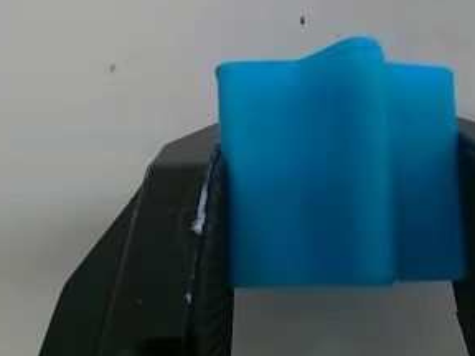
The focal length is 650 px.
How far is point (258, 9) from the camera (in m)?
0.113
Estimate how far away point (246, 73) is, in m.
0.086
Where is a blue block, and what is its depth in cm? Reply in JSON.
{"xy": [337, 144], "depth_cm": 8.0}
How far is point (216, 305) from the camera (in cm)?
7.1
